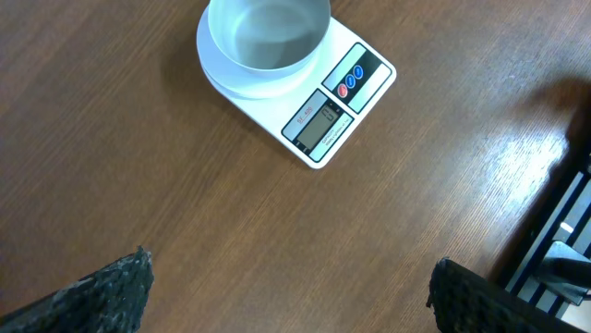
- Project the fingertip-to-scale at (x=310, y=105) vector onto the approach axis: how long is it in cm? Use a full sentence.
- The remaining forward travel before the fingers are even with the scale is 26.6 centimetres.
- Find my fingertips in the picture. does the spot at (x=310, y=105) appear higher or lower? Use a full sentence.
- In the picture, the spot at (x=310, y=105) appears higher than the fingertips.
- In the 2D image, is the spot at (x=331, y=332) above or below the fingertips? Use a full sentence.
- The spot at (x=331, y=332) appears below the fingertips in the 2D image.
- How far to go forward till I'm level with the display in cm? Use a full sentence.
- The forward offset of the display from the gripper's fingertips along the gripper's pointing direction is 25.0 centimetres.
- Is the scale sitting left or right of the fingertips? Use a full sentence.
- For alignment with the scale, the direction of travel is right.
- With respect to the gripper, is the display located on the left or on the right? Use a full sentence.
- Horizontally, the display is offset from the gripper to the right.
